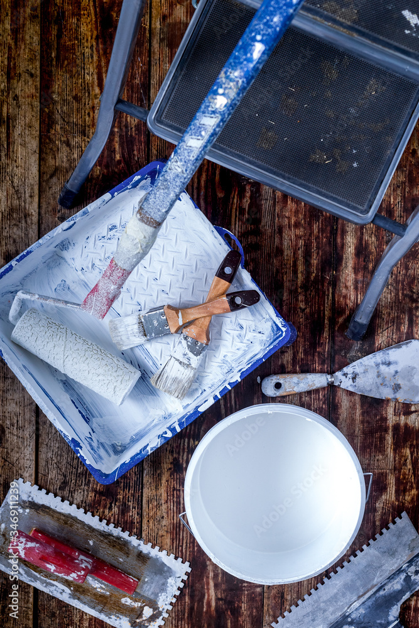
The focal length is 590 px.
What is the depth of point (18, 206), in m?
0.960
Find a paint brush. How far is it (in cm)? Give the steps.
Pixel: (171, 319)
Edges: (110, 336), (252, 295)
Size in pixels = sqrt((252 - 110)^2 + (336 - 295)^2) = 148 px
Real size ≈ 21.7 cm
Distance from the camera = focal length * real size / size in pixels = 590 * 21.7 / 148 = 86.5 cm
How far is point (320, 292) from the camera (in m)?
0.971
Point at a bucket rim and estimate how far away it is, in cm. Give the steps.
Pixel: (246, 415)
Edges: (241, 578), (290, 404)
Size in pixels = sqrt((290 - 241)^2 + (578 - 404)^2) = 181 px
Real size ≈ 24.9 cm
Distance from the camera = focal length * real size / size in pixels = 590 * 24.9 / 181 = 81.2 cm
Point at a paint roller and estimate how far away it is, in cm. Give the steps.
Pixel: (75, 355)
Edges: (17, 321), (130, 389)
Size in pixels = sqrt((130 - 17)^2 + (389 - 321)^2) = 132 px
Real size ≈ 19.5 cm
Distance from the camera = focal length * real size / size in pixels = 590 * 19.5 / 132 = 87.2 cm
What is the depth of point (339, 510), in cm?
84.5
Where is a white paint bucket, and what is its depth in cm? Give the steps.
Pixel: (274, 493)
Edges: (192, 457), (357, 530)
Size in pixels = sqrt((357 - 192)^2 + (530 - 457)^2) = 180 px
Real size ≈ 26.7 cm
Distance from the camera = focal length * real size / size in pixels = 590 * 26.7 / 180 = 87.5 cm
